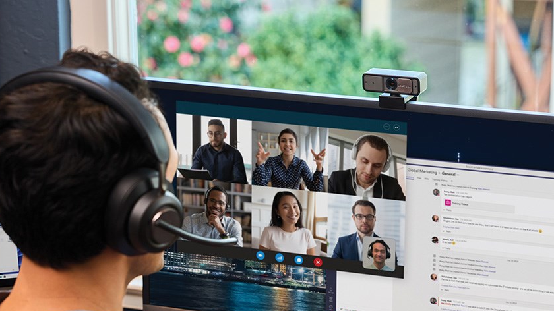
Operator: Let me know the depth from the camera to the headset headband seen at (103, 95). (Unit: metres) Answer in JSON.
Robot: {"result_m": 1.53}
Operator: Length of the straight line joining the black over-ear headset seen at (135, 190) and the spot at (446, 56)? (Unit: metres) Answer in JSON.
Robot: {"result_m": 1.41}
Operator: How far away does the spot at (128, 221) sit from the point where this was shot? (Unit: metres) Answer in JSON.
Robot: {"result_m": 1.57}
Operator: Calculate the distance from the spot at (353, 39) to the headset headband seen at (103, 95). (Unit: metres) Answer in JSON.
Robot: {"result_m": 1.43}
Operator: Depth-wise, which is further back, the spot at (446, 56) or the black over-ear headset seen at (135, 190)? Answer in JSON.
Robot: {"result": "spot at (446, 56)"}
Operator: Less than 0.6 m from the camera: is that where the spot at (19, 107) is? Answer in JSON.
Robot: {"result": false}
